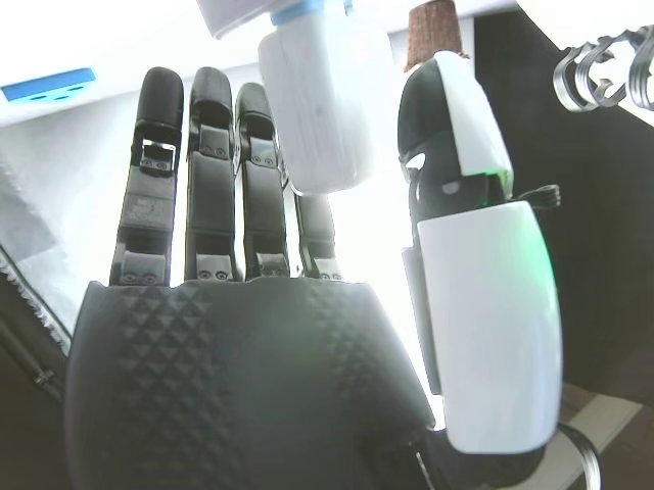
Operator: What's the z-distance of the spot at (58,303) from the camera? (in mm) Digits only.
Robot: 409
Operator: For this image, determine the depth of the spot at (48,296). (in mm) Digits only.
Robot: 401
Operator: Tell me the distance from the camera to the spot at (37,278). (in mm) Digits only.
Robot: 389
